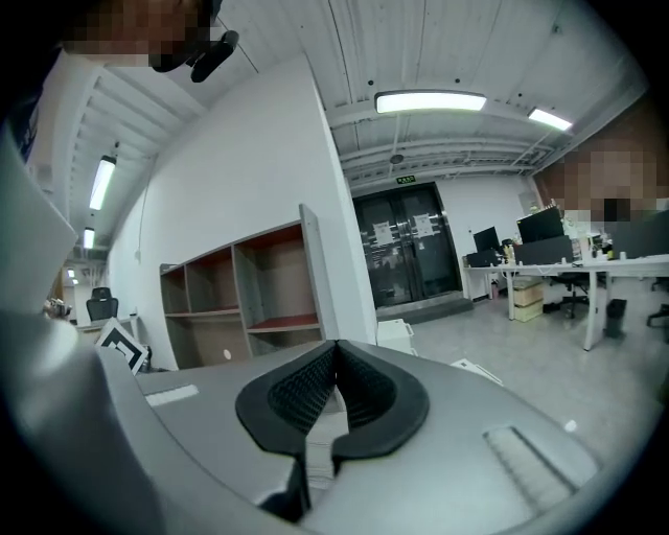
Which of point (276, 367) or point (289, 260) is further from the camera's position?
point (289, 260)

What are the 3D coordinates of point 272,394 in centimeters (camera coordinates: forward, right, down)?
(5.2, -2.7, 5.5)

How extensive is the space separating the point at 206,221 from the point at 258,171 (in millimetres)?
369

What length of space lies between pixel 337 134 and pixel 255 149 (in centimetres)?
162.1

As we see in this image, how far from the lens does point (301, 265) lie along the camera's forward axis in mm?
526

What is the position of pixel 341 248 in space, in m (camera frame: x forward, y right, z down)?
(0.504, 0.013, -0.051)

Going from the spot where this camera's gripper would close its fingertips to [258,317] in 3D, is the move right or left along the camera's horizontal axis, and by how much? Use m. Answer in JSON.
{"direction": "left", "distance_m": 0.258}

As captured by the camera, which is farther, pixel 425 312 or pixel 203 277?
pixel 425 312

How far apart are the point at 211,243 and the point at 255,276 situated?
0.349 meters

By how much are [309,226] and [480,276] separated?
3680 mm

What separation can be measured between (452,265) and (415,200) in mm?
1567

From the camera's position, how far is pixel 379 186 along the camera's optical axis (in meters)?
2.981

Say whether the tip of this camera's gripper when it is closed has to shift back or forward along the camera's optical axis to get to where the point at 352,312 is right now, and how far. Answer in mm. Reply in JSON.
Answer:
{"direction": "forward", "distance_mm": 379}

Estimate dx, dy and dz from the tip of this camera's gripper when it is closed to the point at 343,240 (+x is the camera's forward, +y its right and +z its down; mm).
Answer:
(398, 27, -127)

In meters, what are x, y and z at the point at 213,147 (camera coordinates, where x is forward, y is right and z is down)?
(0.689, -0.761, -0.717)

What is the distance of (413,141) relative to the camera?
5.874ft

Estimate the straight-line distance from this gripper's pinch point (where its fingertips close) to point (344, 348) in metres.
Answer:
0.017

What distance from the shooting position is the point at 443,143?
1.820 meters

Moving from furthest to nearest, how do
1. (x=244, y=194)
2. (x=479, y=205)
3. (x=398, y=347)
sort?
(x=479, y=205) > (x=398, y=347) > (x=244, y=194)

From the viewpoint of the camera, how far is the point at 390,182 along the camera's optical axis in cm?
269.3

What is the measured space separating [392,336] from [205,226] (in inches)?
56.75

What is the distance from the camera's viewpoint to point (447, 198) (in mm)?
2781

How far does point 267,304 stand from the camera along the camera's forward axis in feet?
1.762

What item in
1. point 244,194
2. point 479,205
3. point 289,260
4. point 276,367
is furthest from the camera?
point 479,205

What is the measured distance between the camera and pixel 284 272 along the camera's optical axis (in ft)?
1.762

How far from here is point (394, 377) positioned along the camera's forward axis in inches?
2.38

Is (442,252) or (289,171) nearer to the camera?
(289,171)
